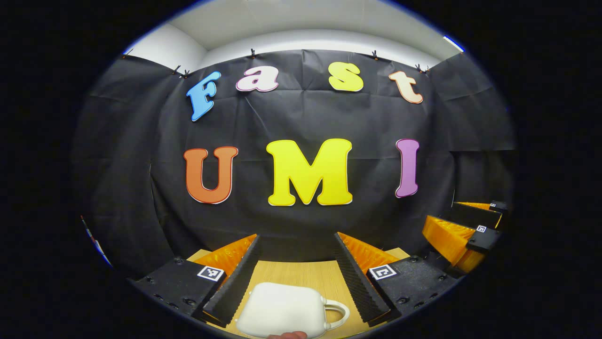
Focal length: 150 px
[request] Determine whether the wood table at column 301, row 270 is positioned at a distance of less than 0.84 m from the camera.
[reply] Yep
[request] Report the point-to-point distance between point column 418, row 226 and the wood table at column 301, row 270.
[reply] About 0.651 m
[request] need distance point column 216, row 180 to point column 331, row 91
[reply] About 0.693 m
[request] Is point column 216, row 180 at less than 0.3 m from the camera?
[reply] Nope
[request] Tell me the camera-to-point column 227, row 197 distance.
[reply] About 0.570 m
